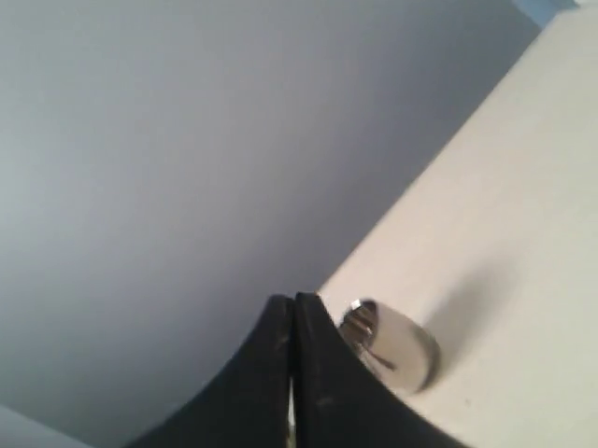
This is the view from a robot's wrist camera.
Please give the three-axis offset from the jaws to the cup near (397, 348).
86 mm to the right; 176 mm down; 218 mm forward.
